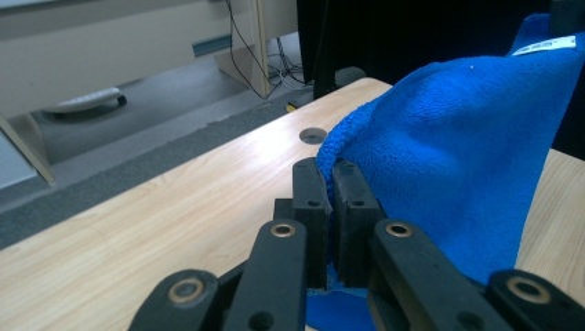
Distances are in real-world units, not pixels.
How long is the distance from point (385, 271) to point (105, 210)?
43.6 centimetres

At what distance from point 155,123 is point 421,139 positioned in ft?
5.54

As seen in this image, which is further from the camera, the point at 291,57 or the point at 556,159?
the point at 291,57

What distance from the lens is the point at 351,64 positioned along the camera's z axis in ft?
5.62

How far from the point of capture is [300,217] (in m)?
0.08

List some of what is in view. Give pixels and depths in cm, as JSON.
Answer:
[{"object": "blue cloth", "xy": [447, 159], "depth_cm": 15.7}]

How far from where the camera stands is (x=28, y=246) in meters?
0.36

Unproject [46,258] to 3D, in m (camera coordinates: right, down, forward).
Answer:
(-0.289, 0.109, 0.348)

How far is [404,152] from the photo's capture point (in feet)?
0.46

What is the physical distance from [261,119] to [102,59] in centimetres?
75.6

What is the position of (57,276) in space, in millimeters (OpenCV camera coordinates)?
(-263, 124, 331)

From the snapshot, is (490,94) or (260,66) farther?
(260,66)

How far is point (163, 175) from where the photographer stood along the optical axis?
450 millimetres

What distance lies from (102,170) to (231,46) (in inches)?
33.89

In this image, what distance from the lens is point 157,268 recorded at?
1.099 ft

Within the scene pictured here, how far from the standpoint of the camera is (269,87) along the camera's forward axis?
1.85m

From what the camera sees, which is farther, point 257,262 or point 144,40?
point 144,40

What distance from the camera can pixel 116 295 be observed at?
312mm
